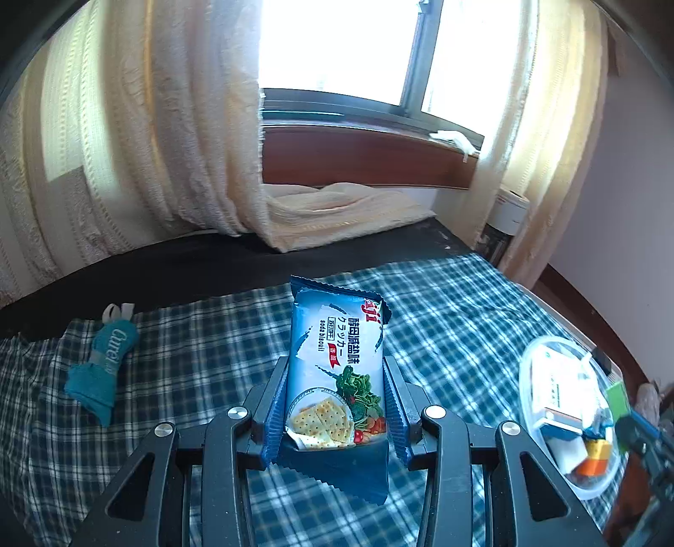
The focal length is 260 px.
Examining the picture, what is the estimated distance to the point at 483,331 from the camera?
11.66 inches

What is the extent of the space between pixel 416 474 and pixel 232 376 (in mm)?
180

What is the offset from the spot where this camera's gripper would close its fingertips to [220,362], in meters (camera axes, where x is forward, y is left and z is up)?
(0.090, 0.110, -0.027)

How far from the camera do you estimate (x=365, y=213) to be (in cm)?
42.4

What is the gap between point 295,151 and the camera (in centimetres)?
34.6

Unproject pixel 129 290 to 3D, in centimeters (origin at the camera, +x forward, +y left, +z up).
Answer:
(25.5, 26.9, 0.7)

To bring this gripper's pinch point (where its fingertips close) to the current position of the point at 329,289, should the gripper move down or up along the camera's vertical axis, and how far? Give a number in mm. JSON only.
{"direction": "up", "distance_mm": 38}

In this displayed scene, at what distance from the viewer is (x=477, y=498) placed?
0.15 meters

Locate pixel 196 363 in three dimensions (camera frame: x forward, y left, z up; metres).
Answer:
(0.214, 0.135, -0.064)

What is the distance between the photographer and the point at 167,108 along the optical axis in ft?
0.48

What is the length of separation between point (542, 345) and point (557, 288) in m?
2.50

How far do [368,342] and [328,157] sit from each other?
0.36 meters

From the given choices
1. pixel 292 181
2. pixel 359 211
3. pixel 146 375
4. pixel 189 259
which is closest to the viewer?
pixel 146 375

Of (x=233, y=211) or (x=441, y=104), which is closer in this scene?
(x=233, y=211)

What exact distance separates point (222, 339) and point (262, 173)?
24.8 cm

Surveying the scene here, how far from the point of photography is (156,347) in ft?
0.70

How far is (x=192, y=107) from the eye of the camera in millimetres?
158

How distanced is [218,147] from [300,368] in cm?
22.8

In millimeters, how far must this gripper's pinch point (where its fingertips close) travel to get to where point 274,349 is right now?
129

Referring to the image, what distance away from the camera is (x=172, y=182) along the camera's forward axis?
0.21 m

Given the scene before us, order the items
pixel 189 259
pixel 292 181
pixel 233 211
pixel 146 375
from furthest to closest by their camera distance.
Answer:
pixel 292 181
pixel 189 259
pixel 233 211
pixel 146 375

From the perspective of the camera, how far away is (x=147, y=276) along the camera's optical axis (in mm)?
276

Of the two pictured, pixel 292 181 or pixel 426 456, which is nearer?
pixel 426 456

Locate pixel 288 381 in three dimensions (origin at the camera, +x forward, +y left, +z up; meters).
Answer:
(0.102, 0.021, -0.035)

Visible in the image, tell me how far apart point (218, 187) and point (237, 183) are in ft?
0.09

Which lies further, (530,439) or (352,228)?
(352,228)

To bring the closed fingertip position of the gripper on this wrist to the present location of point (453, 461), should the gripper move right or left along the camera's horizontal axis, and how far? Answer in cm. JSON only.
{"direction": "right", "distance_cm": 3.1}
